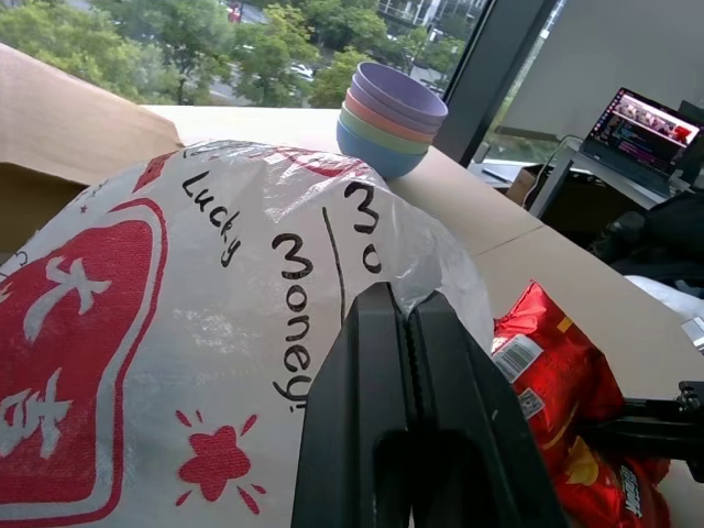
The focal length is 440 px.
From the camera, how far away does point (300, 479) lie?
5.9 cm

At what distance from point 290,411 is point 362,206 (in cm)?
5.7

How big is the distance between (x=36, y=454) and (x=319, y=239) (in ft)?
0.325

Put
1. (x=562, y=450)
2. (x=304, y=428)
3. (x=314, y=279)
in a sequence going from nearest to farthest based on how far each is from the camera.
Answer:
(x=304, y=428) < (x=314, y=279) < (x=562, y=450)

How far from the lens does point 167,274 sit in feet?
0.443

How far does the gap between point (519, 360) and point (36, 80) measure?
0.396 meters

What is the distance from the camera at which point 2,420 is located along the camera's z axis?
0.124 metres

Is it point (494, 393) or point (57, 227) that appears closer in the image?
point (494, 393)

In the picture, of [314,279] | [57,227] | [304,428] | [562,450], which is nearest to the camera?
[304,428]

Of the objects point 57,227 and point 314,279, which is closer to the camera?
point 314,279

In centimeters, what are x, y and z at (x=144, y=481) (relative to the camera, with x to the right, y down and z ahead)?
(-5.5, 5.8, 11.4)

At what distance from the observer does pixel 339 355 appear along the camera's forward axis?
73 mm

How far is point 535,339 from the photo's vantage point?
290mm

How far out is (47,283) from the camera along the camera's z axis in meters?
0.145

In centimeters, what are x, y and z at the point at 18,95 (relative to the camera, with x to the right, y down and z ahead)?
(-22.2, -11.2, 28.5)

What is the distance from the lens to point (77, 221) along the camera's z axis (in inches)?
6.38

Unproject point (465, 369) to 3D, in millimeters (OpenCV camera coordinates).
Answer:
(18, 17, 68)

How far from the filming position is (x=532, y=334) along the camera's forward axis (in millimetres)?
291

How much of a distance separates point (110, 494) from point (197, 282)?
0.061 metres

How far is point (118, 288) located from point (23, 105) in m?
0.232

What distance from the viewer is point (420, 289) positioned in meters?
0.101

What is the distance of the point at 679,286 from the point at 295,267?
109.3 cm

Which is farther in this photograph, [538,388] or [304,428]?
[538,388]
